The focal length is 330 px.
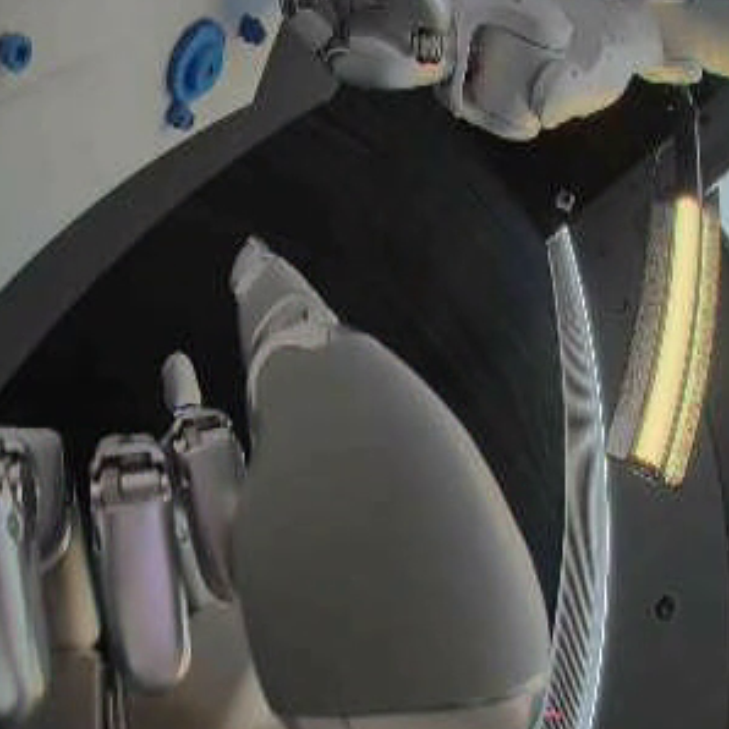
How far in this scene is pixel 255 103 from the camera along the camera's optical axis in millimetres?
379

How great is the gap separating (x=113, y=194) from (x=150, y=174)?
0.164 ft

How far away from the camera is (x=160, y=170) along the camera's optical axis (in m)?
0.268

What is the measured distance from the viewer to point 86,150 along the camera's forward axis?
0.155 meters

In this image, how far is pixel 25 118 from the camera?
0.093 meters

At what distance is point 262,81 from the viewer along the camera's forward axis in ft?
1.169

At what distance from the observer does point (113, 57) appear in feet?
0.430

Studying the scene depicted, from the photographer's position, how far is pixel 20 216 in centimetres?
12.2

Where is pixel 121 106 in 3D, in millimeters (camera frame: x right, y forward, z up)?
(-159, 164, 154)

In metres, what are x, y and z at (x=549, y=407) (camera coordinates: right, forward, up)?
(0.940, 1.562, -0.150)

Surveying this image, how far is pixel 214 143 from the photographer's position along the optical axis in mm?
347

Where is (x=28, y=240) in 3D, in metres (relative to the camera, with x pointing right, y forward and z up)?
(-0.219, 0.138, 0.077)

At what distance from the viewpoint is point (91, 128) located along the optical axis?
14.9cm
